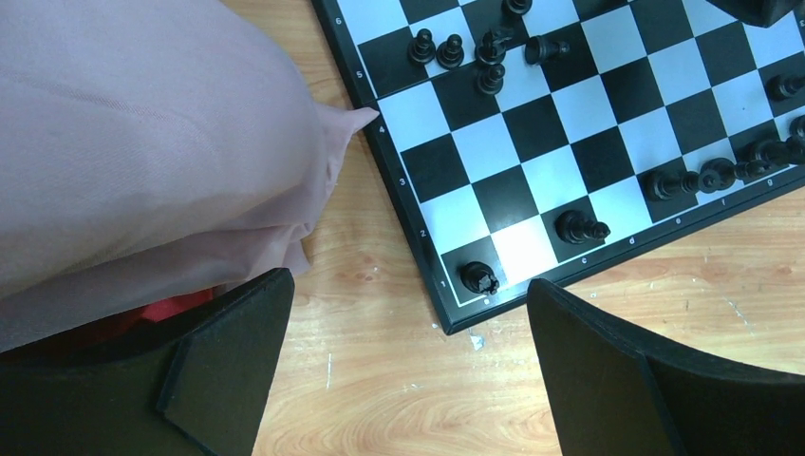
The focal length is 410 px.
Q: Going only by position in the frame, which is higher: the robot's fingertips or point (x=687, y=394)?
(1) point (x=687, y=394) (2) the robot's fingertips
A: 2
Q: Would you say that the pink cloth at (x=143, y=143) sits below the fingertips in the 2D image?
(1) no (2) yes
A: 1
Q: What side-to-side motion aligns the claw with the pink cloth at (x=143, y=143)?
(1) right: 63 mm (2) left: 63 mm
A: 2
